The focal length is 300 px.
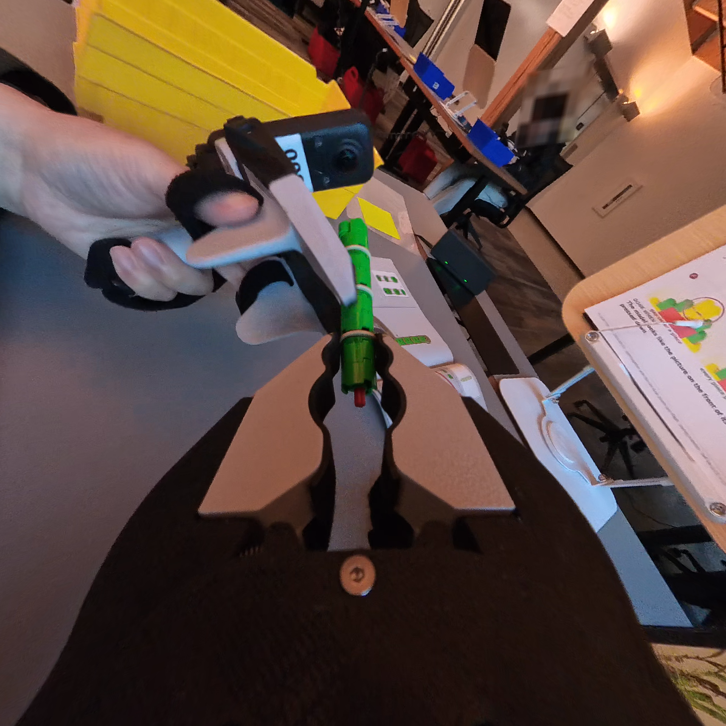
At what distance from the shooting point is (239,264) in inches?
7.41

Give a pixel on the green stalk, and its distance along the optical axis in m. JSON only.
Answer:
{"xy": [355, 314], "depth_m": 0.137}

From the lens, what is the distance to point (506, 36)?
4.929 m

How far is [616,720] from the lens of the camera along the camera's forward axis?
0.037 metres

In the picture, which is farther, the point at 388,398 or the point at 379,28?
the point at 379,28

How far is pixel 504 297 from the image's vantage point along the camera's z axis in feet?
9.755

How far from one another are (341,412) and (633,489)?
299.5cm

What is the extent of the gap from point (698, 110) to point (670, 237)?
7.892 metres

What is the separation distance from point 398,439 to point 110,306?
0.783ft

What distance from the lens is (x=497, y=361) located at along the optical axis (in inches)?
20.07

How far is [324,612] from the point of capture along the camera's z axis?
4.6 cm

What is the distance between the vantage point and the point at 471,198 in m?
2.270

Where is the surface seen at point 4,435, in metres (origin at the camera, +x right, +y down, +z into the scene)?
(-0.181, 0.036, 0.154)

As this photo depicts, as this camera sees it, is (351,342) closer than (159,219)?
Yes

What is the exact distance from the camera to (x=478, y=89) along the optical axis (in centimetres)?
199.3

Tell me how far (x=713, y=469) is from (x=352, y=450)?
34.5cm

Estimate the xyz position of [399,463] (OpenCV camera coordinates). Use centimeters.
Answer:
(0.9, 2.4, 7.4)

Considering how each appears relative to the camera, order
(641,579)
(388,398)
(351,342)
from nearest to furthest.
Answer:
(388,398), (351,342), (641,579)
